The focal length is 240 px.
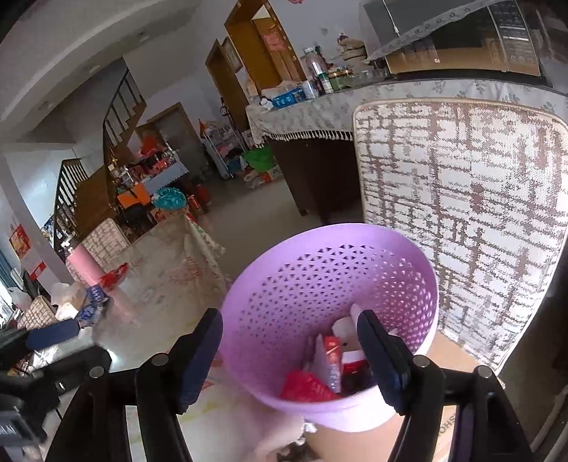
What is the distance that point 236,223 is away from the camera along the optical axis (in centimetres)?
239.4

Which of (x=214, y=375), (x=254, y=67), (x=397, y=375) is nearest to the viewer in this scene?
(x=397, y=375)

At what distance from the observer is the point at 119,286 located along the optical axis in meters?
0.475

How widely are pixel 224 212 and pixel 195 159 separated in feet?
7.814

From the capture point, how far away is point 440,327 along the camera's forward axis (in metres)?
0.395

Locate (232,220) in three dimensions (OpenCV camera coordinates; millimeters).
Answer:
(-544, -110, 2476)

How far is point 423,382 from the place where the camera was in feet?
0.180

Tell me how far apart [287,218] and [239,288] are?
1.783 m

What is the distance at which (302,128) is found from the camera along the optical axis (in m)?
1.146

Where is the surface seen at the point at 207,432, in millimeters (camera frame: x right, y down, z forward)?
(-67, 168, 139)

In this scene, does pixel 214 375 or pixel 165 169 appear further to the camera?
pixel 165 169

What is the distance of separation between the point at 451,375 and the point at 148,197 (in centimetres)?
309.5

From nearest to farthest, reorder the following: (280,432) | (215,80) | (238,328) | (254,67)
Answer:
(280,432)
(238,328)
(254,67)
(215,80)

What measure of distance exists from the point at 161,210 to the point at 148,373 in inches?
111.42

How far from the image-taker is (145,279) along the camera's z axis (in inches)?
17.03

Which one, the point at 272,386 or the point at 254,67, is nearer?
the point at 272,386

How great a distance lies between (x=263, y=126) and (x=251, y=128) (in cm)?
21.5

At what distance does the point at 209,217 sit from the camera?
2916 millimetres

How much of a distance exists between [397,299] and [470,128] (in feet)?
0.849

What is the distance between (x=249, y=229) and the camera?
2153mm

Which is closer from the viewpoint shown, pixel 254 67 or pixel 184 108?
pixel 254 67

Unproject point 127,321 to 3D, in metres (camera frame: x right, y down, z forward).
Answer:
(-0.280, 0.155, 0.332)

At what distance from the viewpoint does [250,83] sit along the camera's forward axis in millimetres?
2363
